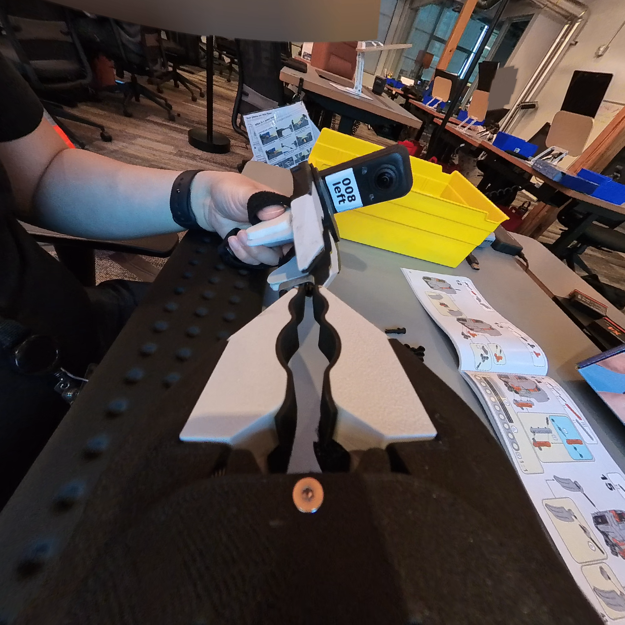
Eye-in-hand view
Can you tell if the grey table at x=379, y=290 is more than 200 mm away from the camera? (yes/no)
Yes.

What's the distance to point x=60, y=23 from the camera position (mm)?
1540 mm.

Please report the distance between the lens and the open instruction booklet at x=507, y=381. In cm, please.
27.7 cm.

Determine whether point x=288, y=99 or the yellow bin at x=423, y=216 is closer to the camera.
The yellow bin at x=423, y=216.

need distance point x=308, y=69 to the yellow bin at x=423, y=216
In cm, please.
202.8 cm.

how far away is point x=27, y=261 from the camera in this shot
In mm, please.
209 mm.

